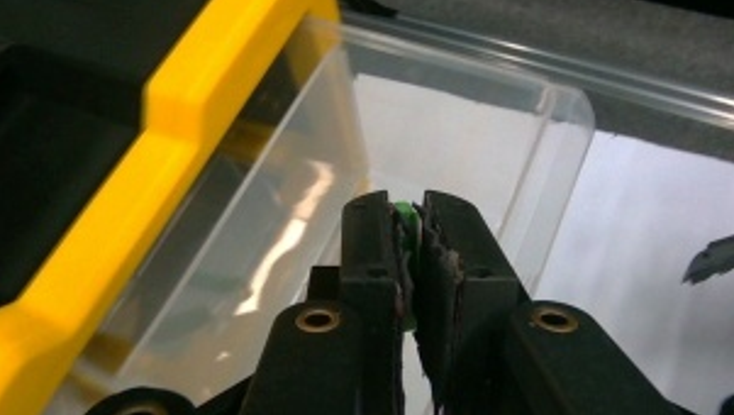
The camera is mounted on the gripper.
how far away is the point at 552,57 from the camera in this shot
about 131.3 centimetres

how far away is the point at 45,8 from the camera in this shot
about 15.3 centimetres

how far away is the point at 488,279 from the camera in this shot
about 7.8 centimetres

how far away is the point at 657,6 from the camera in this shot
about 127.9 centimetres

how far away is the point at 45,318 from the camera in this shot
about 11.2 centimetres

